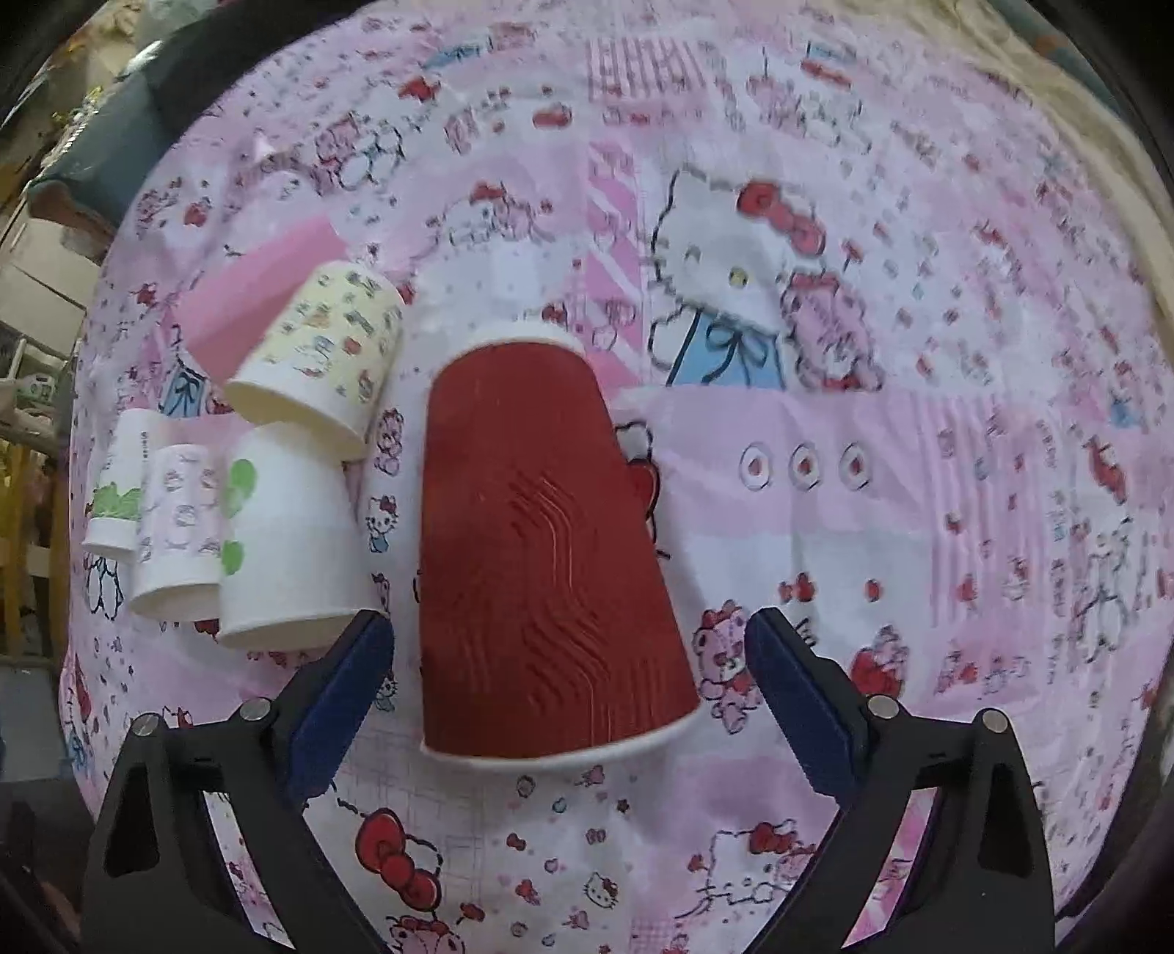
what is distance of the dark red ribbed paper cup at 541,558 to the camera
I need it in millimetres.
Estimated at 108 mm.
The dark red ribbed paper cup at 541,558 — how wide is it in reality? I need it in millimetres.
Somewhere near 68 mm.
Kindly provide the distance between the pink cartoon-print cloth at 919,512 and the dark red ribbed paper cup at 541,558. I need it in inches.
Roughly 6.2 in.
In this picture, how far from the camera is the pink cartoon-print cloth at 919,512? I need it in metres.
The camera is 0.148 m from the pink cartoon-print cloth at 919,512.
